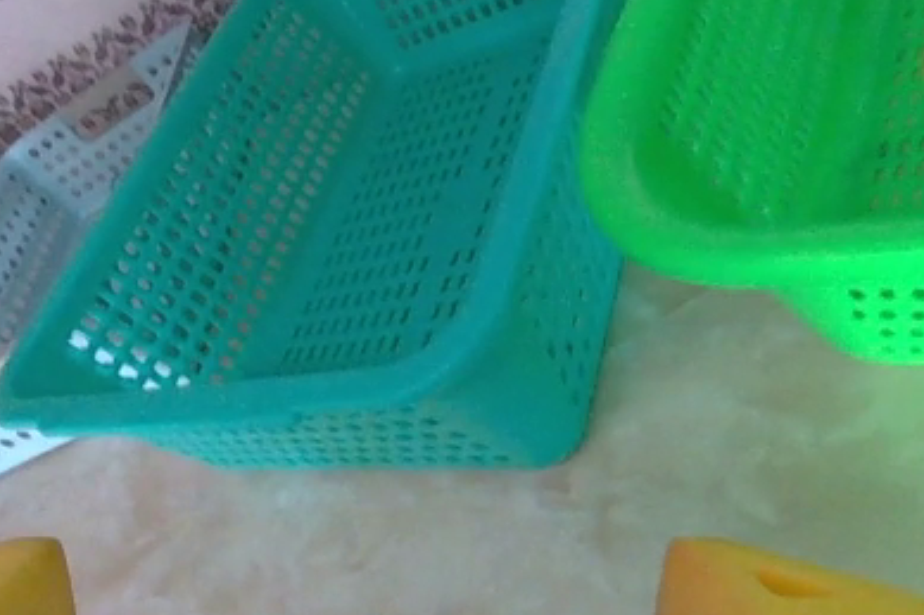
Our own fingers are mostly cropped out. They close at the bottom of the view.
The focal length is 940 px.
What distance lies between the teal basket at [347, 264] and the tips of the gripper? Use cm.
Distance from the fingertips to the teal basket at [347, 264]: 39.0 centimeters.

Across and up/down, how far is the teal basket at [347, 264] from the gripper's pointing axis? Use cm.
To line the gripper up with the teal basket at [347, 264] in its own frame, it should move 0.6 centimeters to the left and 15.2 centimeters down.

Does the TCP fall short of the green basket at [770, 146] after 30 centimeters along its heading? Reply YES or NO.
NO

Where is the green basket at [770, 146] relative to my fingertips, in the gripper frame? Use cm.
In the end effector's own frame, reaching the green basket at [770, 146] takes a move of 13.6 centimeters to the right, 3.6 centimeters down and 22.1 centimeters forward.

